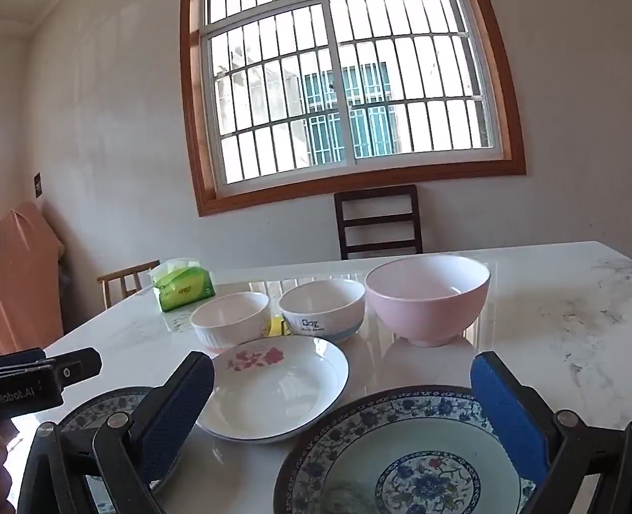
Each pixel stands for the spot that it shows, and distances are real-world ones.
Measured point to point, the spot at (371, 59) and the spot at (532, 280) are 130 cm apart.
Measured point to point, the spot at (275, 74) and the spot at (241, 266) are 100 cm apart.
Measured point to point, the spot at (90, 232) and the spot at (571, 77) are 290 cm apart.
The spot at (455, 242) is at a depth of 119 cm.
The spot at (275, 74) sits 137 cm from the camera.
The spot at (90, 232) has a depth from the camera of 168 cm.
